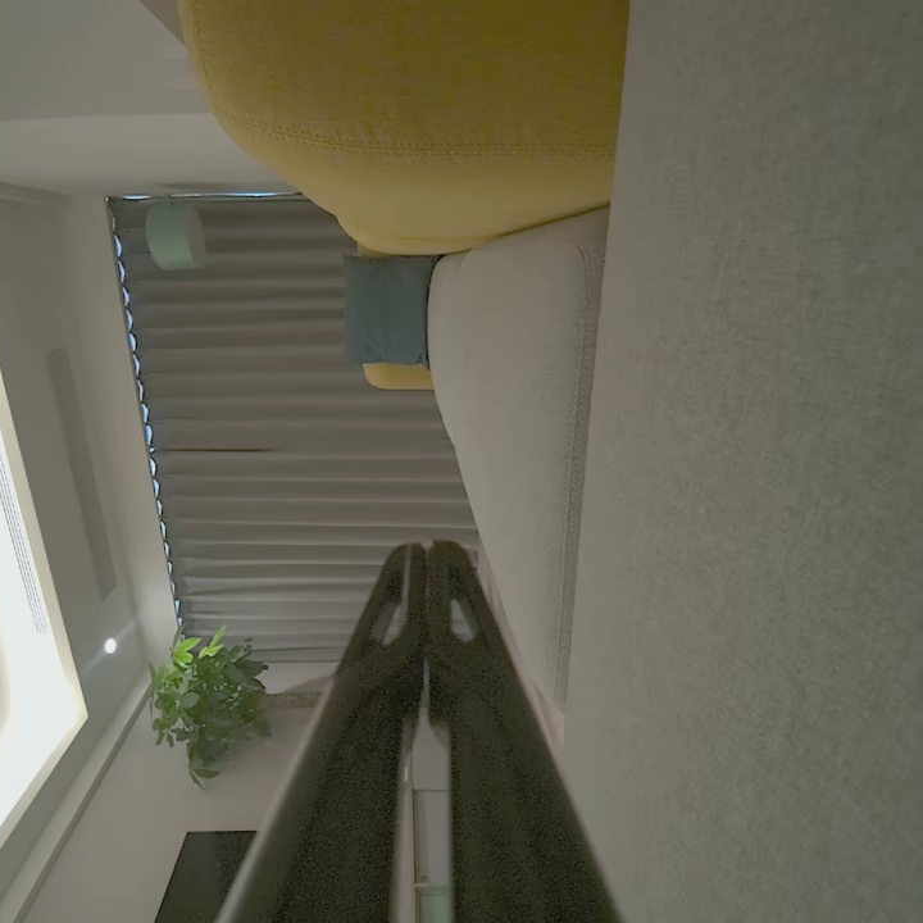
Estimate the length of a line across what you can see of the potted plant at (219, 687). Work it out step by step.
True span ≈ 70.1 cm
Edges: (156, 738), (254, 660)
Apparent span = √((254 - 156)² + (738 - 660)²) = 125 px
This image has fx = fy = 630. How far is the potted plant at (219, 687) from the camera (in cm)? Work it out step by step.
Depth = focal length · true span / apparent span = 630 · 70.1 / 125 = 353.3 cm
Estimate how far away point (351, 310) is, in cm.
278.7
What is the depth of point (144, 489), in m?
4.010
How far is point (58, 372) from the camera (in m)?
3.500
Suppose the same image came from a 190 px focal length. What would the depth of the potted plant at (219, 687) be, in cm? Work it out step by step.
Depth = focal length · true span / apparent span = 190 · 70.1 / 125 = 106.6 cm
